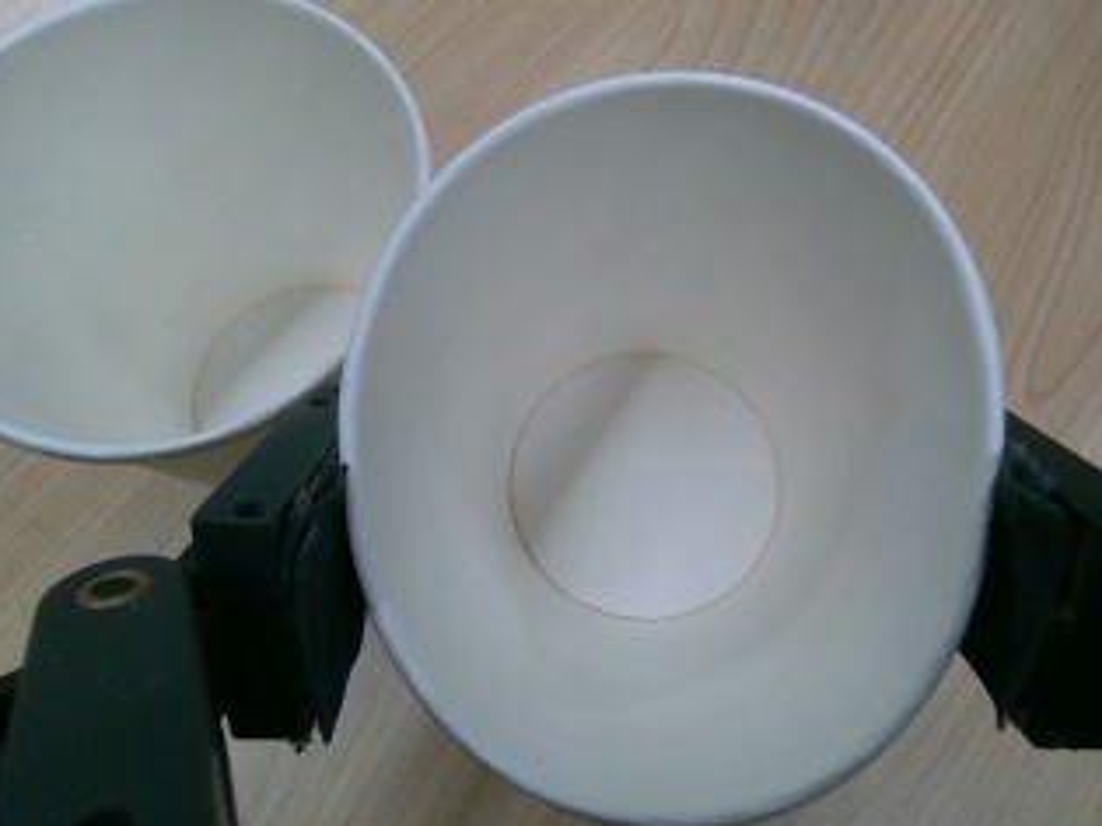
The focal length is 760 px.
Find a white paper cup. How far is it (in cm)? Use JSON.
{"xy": [655, 474], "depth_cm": 13.9}
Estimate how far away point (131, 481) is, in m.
0.168
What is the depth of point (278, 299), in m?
0.180
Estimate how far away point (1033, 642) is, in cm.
7.2
